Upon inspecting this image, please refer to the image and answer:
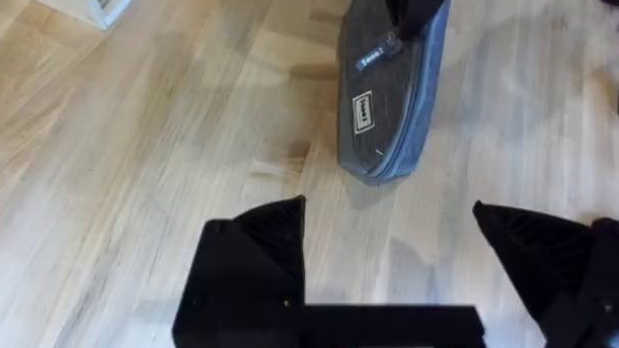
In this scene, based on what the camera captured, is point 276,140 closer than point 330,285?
No

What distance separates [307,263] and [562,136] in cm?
30.0

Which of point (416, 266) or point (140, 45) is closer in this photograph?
point (416, 266)

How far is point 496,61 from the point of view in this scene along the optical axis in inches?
16.11

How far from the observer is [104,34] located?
14.70 inches

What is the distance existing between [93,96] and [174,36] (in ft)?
0.324

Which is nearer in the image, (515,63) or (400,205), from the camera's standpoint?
(400,205)

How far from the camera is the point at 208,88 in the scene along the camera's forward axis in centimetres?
36.4

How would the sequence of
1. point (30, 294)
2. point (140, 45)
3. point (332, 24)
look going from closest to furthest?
point (30, 294), point (140, 45), point (332, 24)

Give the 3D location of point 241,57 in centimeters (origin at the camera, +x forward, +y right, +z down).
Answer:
(37.8, -6.9, -12.0)

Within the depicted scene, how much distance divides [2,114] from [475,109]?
464mm

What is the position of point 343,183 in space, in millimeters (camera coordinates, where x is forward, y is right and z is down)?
(348, 32, 9)

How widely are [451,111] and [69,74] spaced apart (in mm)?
384

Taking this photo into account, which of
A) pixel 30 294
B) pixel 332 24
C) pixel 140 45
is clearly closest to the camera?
pixel 30 294

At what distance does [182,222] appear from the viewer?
323 mm

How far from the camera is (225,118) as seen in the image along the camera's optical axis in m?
0.356

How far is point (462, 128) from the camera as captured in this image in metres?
0.379

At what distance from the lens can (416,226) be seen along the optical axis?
13.49 inches

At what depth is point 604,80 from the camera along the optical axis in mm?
416

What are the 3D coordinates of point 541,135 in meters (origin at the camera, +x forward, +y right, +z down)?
(0.386, 0.242, -0.041)

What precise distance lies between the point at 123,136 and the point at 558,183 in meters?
0.426

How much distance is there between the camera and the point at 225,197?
33.3 centimetres

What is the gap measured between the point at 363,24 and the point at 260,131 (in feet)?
0.458
